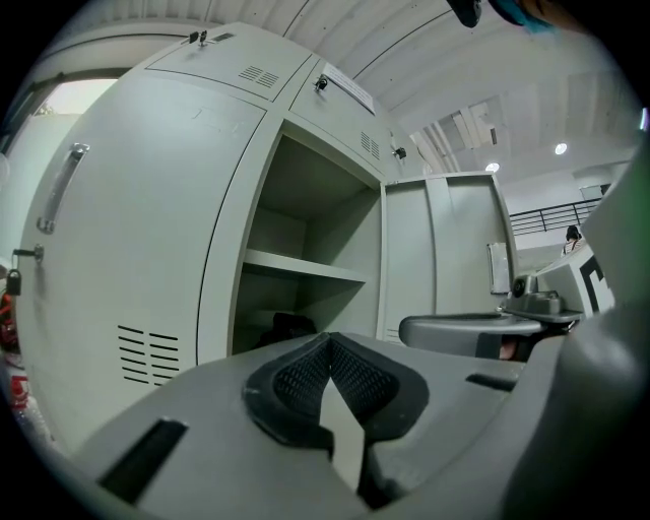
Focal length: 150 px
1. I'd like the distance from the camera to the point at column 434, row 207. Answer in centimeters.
Roughly 25.6 cm.
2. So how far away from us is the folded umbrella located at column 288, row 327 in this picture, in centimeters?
It's about 35.2 cm away.
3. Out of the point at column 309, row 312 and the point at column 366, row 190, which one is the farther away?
The point at column 309, row 312, I'd say.
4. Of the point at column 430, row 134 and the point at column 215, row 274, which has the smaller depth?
The point at column 215, row 274, I think.
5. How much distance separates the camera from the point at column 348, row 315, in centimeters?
35.5 cm, roughly.
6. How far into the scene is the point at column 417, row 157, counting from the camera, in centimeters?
It's roughly 56.5 cm from the lens.
